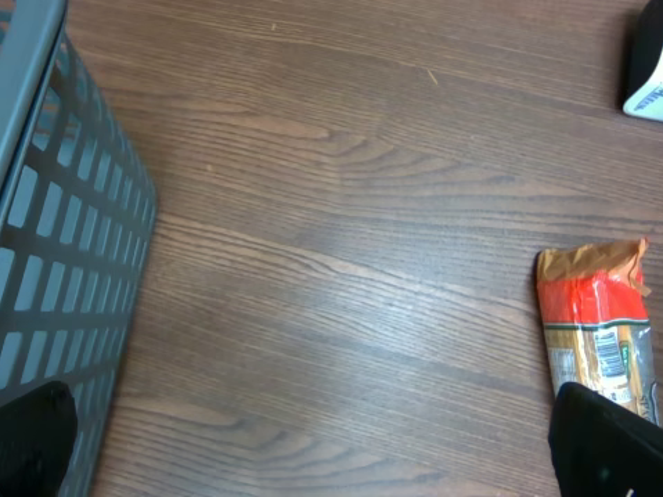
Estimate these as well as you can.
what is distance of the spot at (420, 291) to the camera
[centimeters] 42.4 cm
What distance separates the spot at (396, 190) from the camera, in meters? 0.439 m
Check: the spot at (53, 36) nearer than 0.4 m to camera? Yep
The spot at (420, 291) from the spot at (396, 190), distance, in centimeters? 9.9 cm
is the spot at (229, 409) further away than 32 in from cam Nope
